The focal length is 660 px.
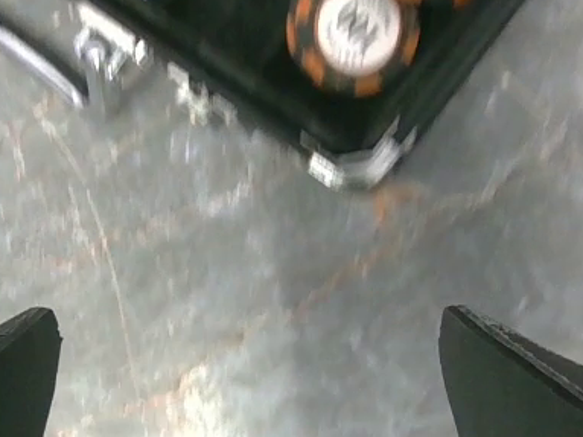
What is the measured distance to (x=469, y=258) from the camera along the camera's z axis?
0.711 ft

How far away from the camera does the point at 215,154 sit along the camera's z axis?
241 millimetres

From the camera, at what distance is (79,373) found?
9.48 inches

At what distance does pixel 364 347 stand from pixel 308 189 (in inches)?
2.27

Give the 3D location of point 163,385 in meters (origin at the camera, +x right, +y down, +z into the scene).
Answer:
(-0.046, 0.061, 0.233)

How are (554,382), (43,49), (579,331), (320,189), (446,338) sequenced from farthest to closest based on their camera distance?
1. (43,49)
2. (320,189)
3. (579,331)
4. (446,338)
5. (554,382)

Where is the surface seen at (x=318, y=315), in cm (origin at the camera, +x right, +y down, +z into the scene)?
(0.9, 3.3, 22.5)

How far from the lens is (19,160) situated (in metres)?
0.26

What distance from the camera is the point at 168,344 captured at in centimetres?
23.5

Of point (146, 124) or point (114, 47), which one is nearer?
point (114, 47)

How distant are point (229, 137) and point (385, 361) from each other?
0.10 meters

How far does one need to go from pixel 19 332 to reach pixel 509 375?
3.52 inches

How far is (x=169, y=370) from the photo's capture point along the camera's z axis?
0.766ft

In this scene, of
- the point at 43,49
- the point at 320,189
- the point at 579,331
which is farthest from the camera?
the point at 43,49

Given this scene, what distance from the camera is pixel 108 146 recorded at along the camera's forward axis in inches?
9.88

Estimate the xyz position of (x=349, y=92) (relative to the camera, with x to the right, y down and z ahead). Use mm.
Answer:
(18, -40, 210)

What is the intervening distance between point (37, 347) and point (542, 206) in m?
0.16

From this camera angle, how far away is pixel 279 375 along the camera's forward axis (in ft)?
0.74

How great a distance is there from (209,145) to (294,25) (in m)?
0.06

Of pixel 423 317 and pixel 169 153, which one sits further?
pixel 169 153

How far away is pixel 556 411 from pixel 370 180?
107mm

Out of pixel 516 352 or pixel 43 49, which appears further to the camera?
pixel 43 49

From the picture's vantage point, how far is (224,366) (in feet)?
0.75
